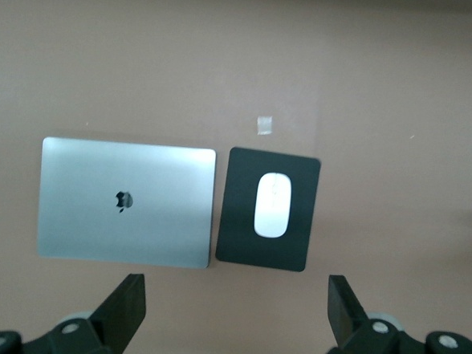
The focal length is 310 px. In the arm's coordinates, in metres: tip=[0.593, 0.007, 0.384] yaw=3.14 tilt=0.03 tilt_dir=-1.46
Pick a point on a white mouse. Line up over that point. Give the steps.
White mouse: at (274, 185)
Spot straight below the gripper: (252, 187)
Gap right in the image: about 0.039 m
Gap up in the image: about 0.003 m
Image right, in the arm's axes = (cos(yaw), sin(yaw)) = (cos(3.14), sin(3.14)) = (-1.000, 0.002)
Image up, in the arm's axes = (-sin(yaw), cos(yaw)) = (-0.002, -1.000)
Move = gap right * image right + gap up * image up = 0.039 * (-1.000, 0.002) + 0.003 * (-0.002, -1.000) = (-0.039, -0.003) m
Goal = tip + move = (0.593, 0.007) + (-0.039, -0.003) = (0.554, 0.004) m
Distance to move = sqrt((-0.039)^2 + (-0.003)^2) = 0.039 m
Lined up before the move (within 0.02 m)? 0.039 >= 0.02, so no
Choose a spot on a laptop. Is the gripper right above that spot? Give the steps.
Laptop: at (120, 201)
Spot straight below the gripper: (252, 187)
Gap right in the image: about -0.231 m
Gap up in the image: about -0.018 m
Image right, in the arm's axes = (cos(yaw), sin(yaw)) = (cos(3.14), sin(3.14)) = (-1.000, 0.002)
Image up, in the arm's axes = (-sin(yaw), cos(yaw)) = (-0.002, -1.000)
Move = gap right * image right + gap up * image up = -0.231 * (-1.000, 0.002) + (-0.018) * (-0.002, -1.000) = (0.231, 0.018) m
Goal = tip + move = (0.593, 0.007) + (0.231, 0.018) = (0.824, 0.025) m
Distance to move = sqrt(0.231^2 + 0.018^2) = 0.232 m
Lined up (within 0.02 m)? 0.232 >= 0.02, so no
